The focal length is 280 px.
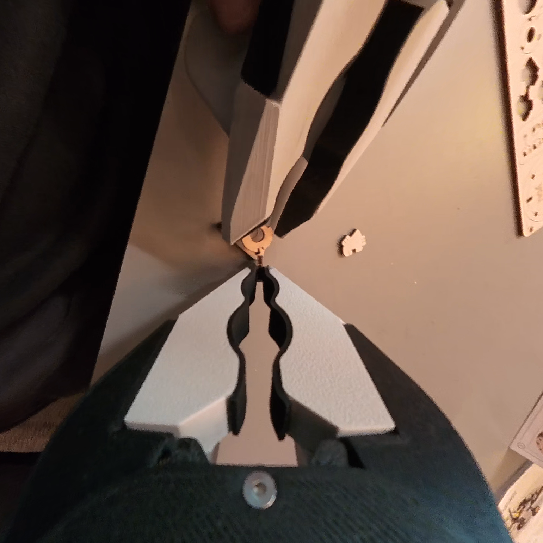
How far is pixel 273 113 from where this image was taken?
81 millimetres

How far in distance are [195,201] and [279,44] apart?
8.7cm

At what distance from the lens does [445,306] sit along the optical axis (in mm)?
230

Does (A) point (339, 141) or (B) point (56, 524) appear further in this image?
(A) point (339, 141)

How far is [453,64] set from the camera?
178 millimetres

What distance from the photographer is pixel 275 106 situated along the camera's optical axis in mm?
79

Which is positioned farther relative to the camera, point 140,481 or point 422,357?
point 422,357

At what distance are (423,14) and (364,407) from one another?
0.119 m

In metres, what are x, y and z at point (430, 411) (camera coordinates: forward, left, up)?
(0.066, -0.038, -0.034)

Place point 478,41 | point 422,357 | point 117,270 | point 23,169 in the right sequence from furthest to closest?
point 422,357
point 478,41
point 117,270
point 23,169

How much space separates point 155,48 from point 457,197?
19.9 centimetres

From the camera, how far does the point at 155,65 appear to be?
130 millimetres

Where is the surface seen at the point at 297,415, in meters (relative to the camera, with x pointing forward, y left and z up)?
(0.067, -0.006, -0.036)

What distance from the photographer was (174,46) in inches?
5.13

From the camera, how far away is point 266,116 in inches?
3.20

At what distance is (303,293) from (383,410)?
5.2 centimetres

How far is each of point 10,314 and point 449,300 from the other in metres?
0.286

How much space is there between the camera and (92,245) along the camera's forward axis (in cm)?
14.1

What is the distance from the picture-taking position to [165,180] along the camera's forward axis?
0.139 metres

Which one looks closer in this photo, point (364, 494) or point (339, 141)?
point (364, 494)

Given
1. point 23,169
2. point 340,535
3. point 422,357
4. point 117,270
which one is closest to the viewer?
point 340,535

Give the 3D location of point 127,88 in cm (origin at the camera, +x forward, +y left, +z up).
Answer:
(12.6, 6.2, 7.8)

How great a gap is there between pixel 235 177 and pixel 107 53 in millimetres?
78
